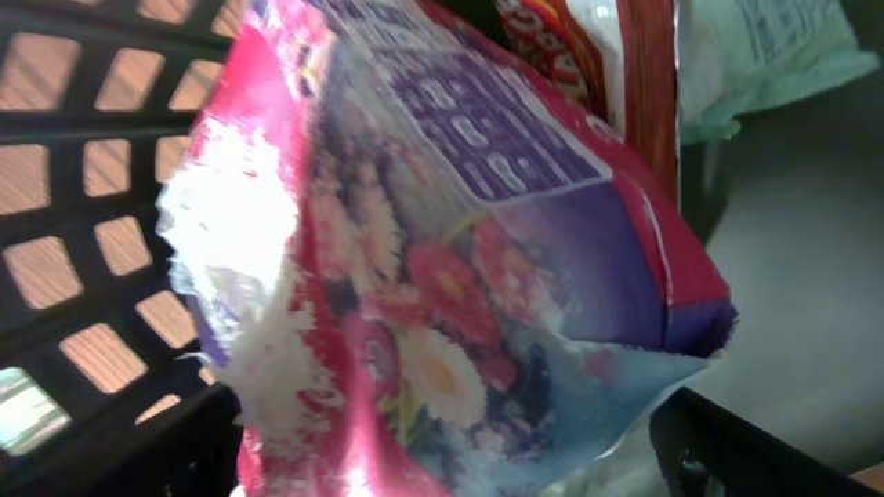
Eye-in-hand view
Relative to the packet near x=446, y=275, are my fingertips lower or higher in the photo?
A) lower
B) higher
A) lower
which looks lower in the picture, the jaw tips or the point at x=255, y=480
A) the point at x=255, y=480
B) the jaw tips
A) the point at x=255, y=480
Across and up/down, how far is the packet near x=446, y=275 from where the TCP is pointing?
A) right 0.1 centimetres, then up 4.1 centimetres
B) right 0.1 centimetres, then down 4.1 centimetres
A) right 0.1 centimetres, then up 4.1 centimetres
